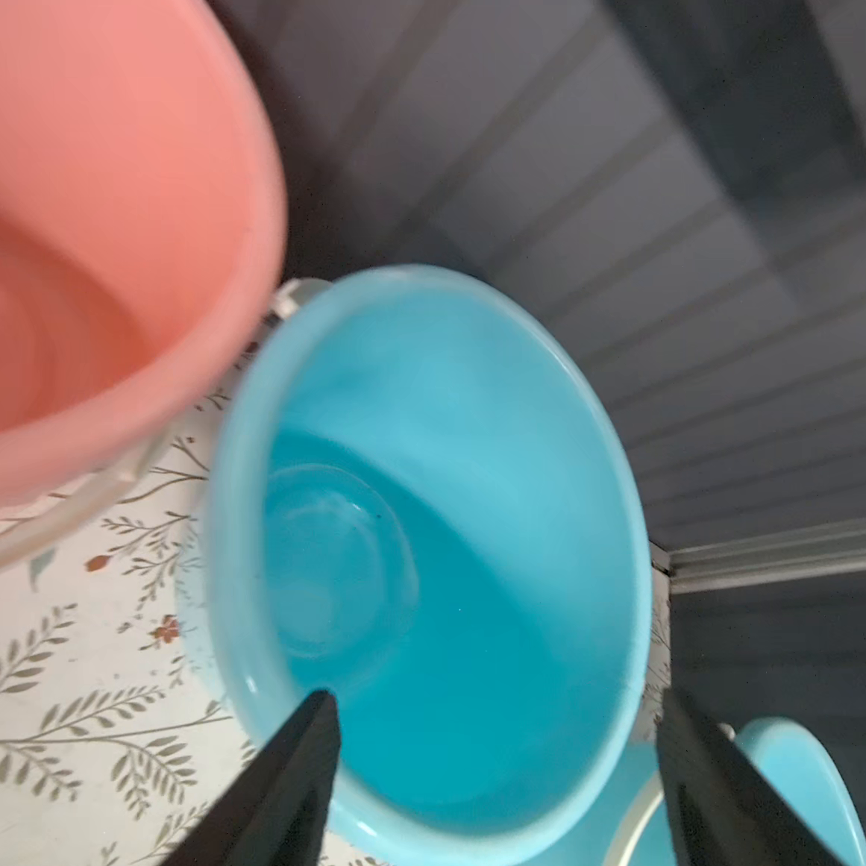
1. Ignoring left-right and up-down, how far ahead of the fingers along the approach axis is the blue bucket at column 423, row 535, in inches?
About 8.9 inches.
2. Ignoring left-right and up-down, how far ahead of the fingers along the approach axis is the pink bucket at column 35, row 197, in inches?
About 7.9 inches.
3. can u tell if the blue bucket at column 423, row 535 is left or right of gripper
Left.
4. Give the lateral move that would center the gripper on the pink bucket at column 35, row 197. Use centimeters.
Left: 22.2 centimeters.
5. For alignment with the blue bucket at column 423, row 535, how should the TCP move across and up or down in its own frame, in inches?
Left: 2.0 inches, then down: 5.4 inches.
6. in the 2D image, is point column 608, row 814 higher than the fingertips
No.
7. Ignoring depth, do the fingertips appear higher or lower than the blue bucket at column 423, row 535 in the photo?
Lower.
